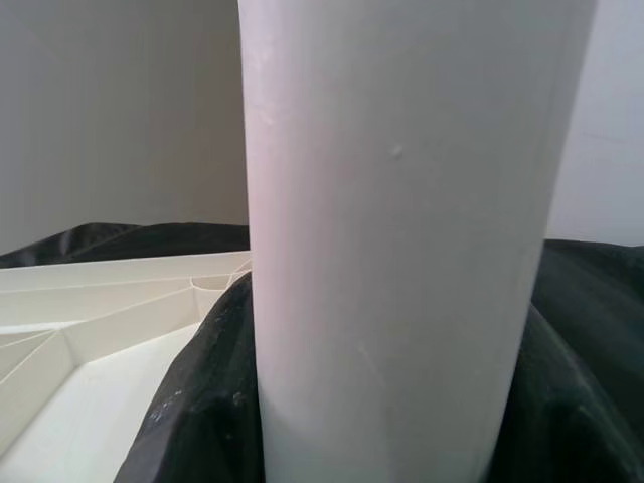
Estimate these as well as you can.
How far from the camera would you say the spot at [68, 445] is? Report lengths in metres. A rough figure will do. 0.22m
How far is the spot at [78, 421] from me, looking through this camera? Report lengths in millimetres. 232mm
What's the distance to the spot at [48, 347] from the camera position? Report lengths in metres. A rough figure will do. 0.27m
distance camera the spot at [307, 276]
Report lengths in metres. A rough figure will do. 0.05m
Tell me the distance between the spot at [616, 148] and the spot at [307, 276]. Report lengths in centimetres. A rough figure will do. 42cm
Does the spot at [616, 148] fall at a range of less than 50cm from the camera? yes
